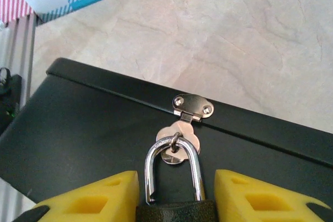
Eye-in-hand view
how far should the hand go to the side and up or down to be in front of the metal hasp at (192, 107)
right 0.9 cm, up 1.6 cm
Distance the end effector must still advance to draw even with the metal hasp at (192, 107)?
[A] 0.6 cm
[B] 1.2 cm
[C] 2.1 cm
[D] 3.7 cm
[D]
